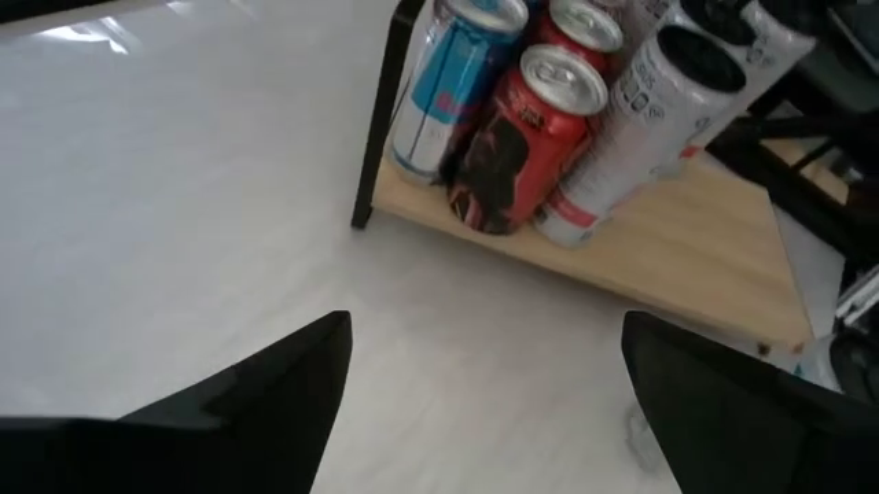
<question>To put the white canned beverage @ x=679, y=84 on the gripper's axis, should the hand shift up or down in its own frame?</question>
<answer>Up.</answer>
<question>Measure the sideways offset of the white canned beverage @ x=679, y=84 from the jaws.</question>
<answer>0.109 m to the right.</answer>
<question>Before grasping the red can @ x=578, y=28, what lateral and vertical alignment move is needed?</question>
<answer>0.074 m to the right and 0.093 m up.</answer>
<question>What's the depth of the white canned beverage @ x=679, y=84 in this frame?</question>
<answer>Approximately 0.224 m.</answer>
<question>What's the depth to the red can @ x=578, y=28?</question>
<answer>Approximately 0.278 m.</answer>
